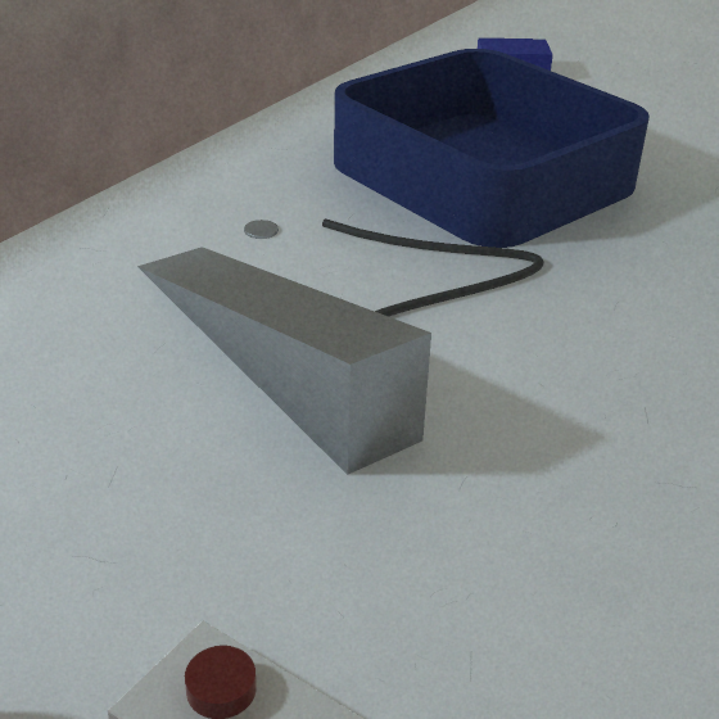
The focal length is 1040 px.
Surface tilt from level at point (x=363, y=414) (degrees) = 90
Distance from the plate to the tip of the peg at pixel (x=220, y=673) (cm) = 0.8
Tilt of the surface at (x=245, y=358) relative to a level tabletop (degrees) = 90
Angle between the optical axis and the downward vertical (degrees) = 54
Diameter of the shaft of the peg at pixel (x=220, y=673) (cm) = 2.3
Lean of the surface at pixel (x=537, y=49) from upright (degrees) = 88
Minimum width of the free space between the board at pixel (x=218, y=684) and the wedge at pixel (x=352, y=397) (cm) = 10.5
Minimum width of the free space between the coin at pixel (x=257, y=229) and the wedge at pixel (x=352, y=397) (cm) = 2.8
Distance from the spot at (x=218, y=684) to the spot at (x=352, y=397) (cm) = 13.4
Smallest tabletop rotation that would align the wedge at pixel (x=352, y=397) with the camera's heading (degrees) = 36
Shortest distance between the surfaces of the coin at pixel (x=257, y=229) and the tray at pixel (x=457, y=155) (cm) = 7.8
